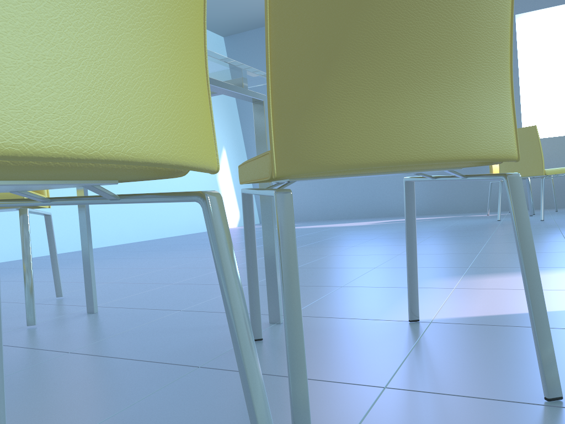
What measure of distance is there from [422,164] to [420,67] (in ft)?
0.44

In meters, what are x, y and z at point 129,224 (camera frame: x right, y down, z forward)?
(-1.41, 0.12, 4.51)

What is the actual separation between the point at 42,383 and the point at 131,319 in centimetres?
46

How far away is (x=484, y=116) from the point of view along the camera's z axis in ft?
2.24

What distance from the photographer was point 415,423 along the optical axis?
63 cm

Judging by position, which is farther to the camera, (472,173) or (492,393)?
(472,173)

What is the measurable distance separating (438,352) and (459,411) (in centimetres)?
25

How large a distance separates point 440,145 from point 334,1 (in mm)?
235

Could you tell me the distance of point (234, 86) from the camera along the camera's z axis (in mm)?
1053

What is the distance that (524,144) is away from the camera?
12.0 feet

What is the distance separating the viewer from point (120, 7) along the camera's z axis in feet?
1.11

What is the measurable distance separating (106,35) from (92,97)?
0.15ft

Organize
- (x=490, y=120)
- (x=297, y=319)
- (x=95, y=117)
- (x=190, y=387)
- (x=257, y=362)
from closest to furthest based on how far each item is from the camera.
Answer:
1. (x=95, y=117)
2. (x=257, y=362)
3. (x=297, y=319)
4. (x=490, y=120)
5. (x=190, y=387)

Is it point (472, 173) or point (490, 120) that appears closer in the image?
point (490, 120)

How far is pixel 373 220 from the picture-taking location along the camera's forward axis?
17.0 ft

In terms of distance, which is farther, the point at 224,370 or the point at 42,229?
the point at 42,229

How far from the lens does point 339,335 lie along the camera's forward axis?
1.05 metres

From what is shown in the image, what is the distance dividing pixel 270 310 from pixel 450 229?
250cm

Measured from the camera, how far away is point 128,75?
0.34m

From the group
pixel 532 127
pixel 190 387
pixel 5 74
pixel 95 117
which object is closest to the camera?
pixel 5 74

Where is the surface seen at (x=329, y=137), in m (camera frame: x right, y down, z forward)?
(0.06, -0.10, 0.64)

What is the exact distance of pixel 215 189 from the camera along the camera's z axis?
567 cm

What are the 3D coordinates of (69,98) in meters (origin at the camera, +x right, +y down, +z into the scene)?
(-0.13, -0.07, 0.29)
